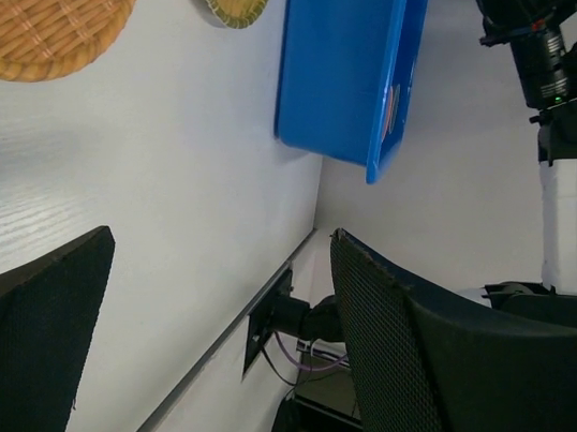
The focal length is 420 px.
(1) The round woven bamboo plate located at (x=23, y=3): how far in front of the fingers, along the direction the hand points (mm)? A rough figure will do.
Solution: 115 millimeters.
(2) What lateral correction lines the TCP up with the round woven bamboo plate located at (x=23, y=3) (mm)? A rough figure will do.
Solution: 99 millimeters to the left.
